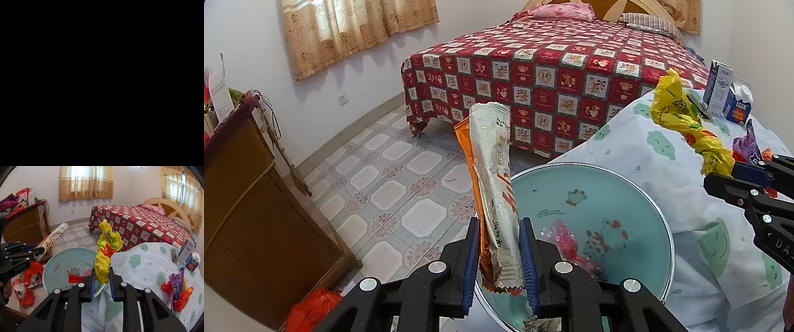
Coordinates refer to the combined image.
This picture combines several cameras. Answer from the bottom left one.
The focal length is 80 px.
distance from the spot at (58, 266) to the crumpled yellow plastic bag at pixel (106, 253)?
10.4 inches

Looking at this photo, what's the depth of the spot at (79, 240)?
56.3 inches

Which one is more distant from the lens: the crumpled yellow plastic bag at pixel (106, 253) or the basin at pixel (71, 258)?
The basin

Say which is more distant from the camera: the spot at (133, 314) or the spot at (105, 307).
The spot at (105, 307)

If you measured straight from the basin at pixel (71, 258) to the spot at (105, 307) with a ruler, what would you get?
9.7 inches

